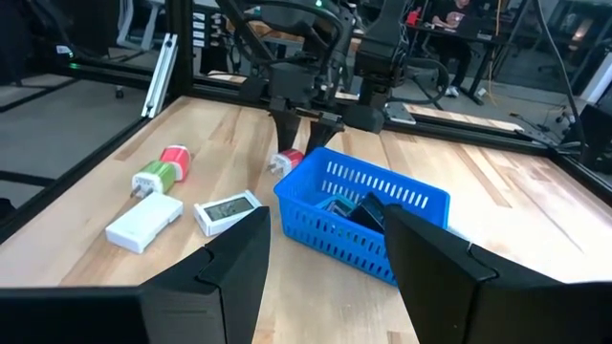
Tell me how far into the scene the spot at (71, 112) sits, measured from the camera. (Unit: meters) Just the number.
2.11
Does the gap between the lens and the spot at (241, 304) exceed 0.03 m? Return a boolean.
true
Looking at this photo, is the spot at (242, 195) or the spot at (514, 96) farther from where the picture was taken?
spot at (514, 96)
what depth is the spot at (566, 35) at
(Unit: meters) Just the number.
3.81
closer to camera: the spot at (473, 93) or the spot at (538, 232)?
spot at (538, 232)
